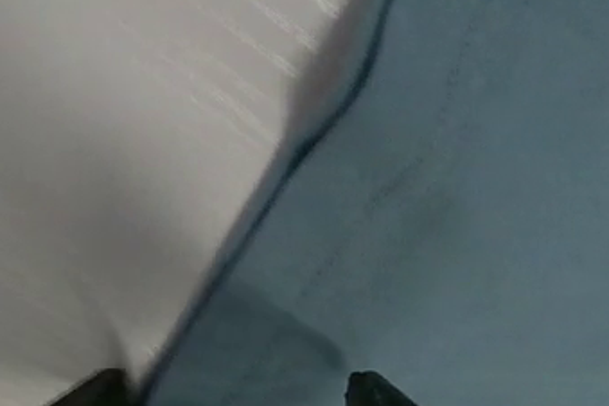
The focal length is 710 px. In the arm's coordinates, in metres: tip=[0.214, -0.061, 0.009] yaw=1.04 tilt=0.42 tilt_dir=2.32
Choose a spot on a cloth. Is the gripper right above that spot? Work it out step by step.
Cloth: pixel (556, 220)
Going straight down, the gripper lands at: (230, 370)
Offset right in the image ≈ 0.069 m
Offset up in the image ≈ 0.031 m
Image right, in the arm's axes = (cos(yaw), sin(yaw)) = (cos(1.04), sin(1.04)) = (0.506, 0.862)
Image up, in the arm's axes = (-sin(yaw), cos(yaw)) = (-0.862, 0.506)
Move = offset right * image right + offset up * image up = 0.069 * (0.506, 0.862) + 0.031 * (-0.862, 0.506) = (0.008, 0.075) m
Goal = tip + move = (0.214, -0.061) + (0.008, 0.075) = (0.222, 0.014) m
Length of the move = sqrt(0.008^2 + 0.075^2) = 0.075 m
Lined up (within 0.02 m)? 0.075 >= 0.02, so no
